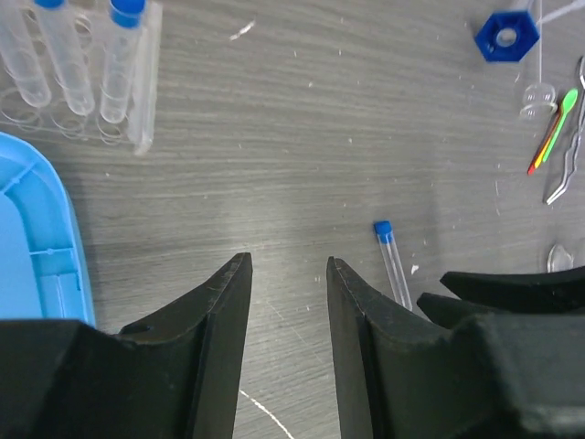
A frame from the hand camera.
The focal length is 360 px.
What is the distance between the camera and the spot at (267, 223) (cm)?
Estimated at 25.3 cm.
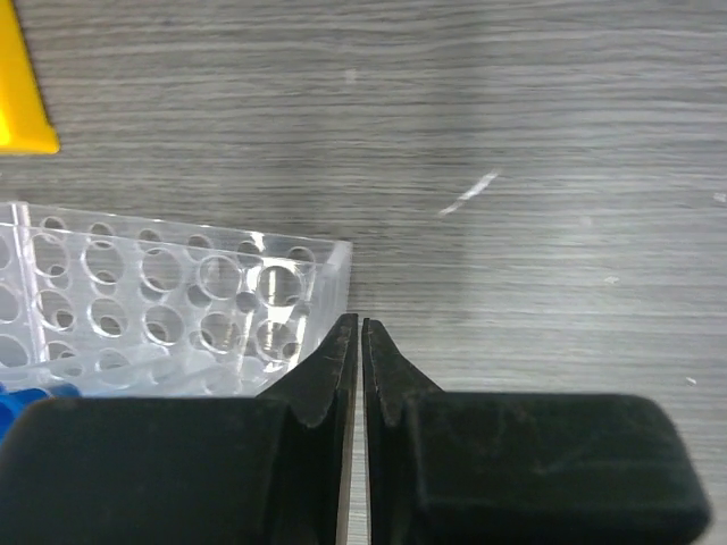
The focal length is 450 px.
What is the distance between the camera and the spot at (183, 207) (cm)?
Estimated at 16.5 cm.
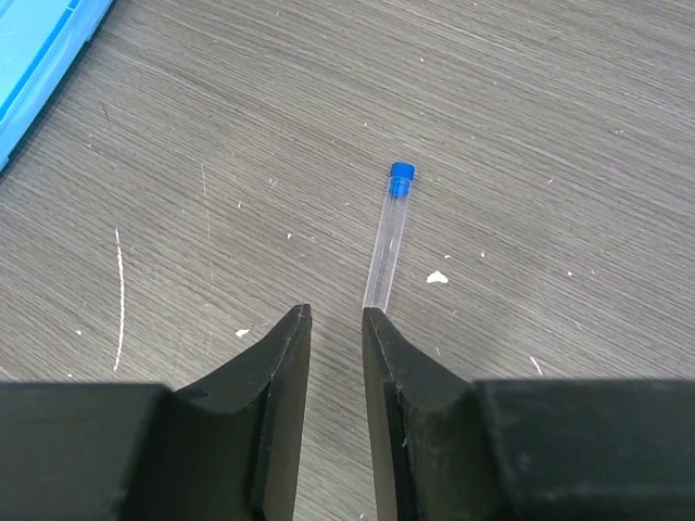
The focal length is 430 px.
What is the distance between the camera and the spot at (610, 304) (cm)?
Estimated at 21.4 cm.
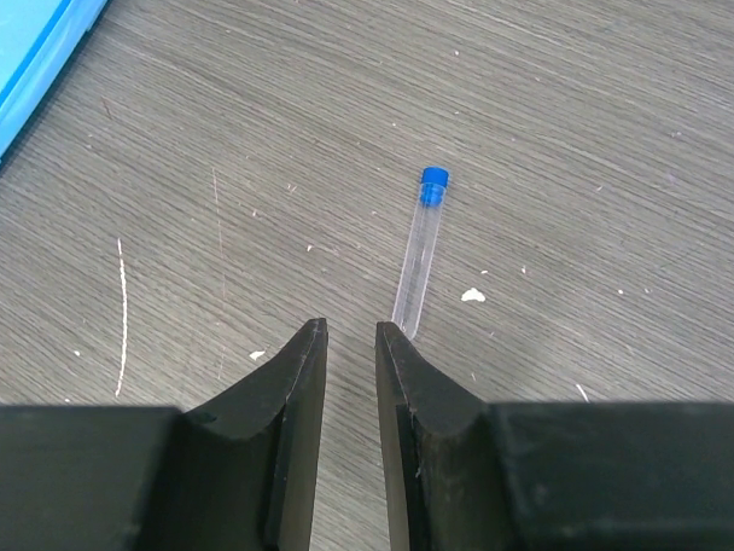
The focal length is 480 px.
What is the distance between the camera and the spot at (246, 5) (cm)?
Estimated at 26.9 cm.
